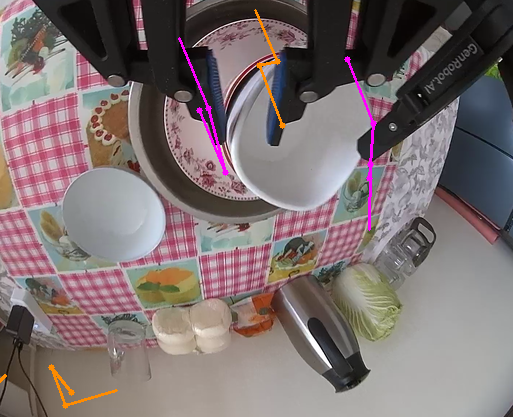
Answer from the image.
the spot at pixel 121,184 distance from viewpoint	201 mm
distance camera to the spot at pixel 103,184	191 mm
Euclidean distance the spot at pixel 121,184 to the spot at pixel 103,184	20 mm
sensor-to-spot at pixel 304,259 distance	436 mm
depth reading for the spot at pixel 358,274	491 mm
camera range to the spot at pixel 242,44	160 mm
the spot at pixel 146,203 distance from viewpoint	217 mm
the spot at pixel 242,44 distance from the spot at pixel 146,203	185 mm
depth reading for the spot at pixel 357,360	328 mm
